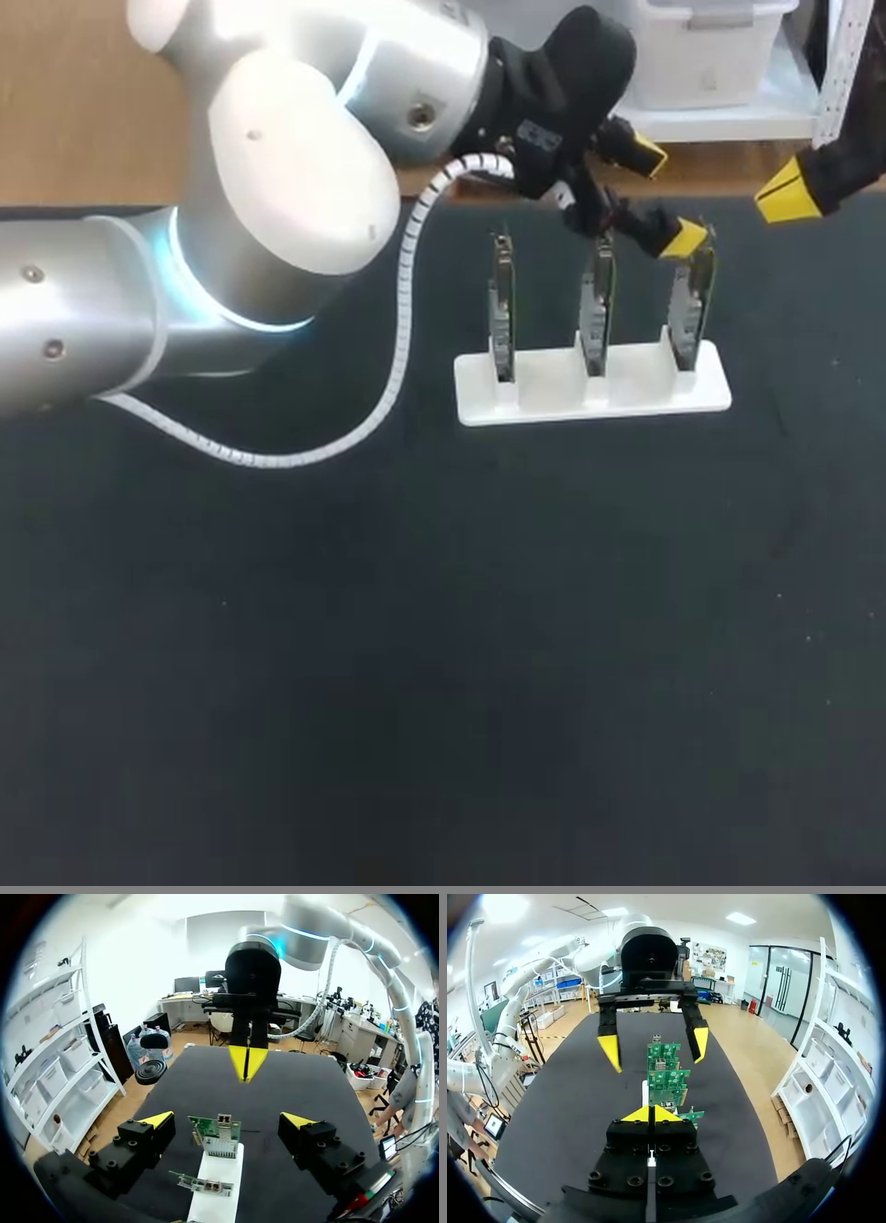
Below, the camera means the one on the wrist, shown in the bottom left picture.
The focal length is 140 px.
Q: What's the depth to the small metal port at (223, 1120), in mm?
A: Around 161 millimeters.
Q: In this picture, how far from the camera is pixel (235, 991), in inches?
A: Around 7.1 inches.
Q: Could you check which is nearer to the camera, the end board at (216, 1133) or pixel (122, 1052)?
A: The end board at (216, 1133).
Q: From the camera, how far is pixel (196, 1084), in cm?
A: Around 43.5 centimeters.
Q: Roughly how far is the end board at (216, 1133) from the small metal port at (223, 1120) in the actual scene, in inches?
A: Around 1.2 inches.
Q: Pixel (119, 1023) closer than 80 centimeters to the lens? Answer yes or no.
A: No.
